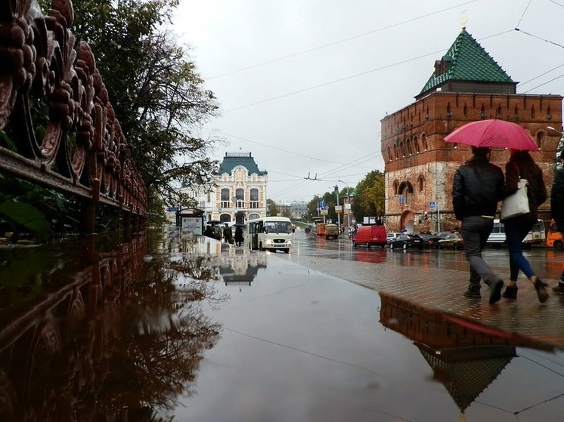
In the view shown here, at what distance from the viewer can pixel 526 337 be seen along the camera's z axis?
2279 millimetres

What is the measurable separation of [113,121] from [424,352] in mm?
5215

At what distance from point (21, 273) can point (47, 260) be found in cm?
60

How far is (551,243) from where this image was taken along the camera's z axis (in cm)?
3012

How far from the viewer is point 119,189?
7340mm

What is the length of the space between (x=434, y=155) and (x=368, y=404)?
44.2 m

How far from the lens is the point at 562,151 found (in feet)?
13.8

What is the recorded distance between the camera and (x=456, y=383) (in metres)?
1.38

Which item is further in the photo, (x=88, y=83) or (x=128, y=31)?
(x=128, y=31)

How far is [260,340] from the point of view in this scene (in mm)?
1651

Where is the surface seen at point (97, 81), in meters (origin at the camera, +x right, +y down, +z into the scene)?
(-1.89, -1.32, 4.28)

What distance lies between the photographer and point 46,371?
1191 mm

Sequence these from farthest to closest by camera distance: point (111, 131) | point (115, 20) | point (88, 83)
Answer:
point (115, 20), point (111, 131), point (88, 83)

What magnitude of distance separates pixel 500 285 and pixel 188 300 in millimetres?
2631

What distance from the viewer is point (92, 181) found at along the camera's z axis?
4.48m

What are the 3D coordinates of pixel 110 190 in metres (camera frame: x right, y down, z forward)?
(-2.47, -0.29, 6.01)

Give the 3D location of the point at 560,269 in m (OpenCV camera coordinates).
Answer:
(7.22, 1.53, 10.85)

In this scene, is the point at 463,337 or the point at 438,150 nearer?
the point at 463,337

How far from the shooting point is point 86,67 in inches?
143

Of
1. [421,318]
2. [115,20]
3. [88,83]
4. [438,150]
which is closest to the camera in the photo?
[421,318]

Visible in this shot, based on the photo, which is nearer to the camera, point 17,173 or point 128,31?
point 17,173

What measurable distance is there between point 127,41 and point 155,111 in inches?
314

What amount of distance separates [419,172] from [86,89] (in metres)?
44.2
